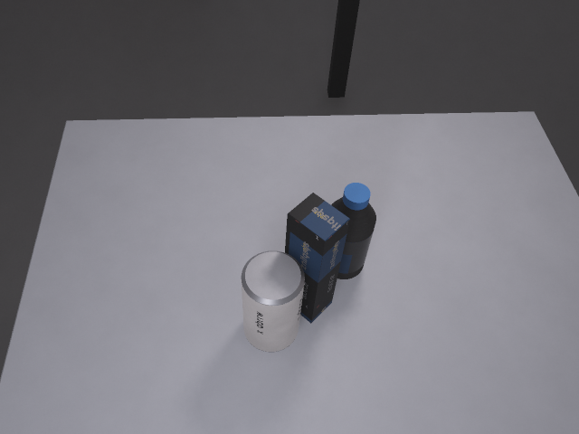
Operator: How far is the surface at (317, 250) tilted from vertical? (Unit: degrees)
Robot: 0
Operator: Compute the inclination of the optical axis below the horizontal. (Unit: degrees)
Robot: 52
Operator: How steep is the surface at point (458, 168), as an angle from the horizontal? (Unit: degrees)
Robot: 0
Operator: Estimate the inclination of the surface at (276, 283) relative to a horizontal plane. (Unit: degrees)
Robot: 0
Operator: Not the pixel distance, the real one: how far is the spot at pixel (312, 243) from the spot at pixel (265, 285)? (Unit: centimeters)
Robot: 6.5
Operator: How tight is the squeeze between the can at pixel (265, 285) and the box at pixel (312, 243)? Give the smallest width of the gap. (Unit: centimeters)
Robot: 0.4
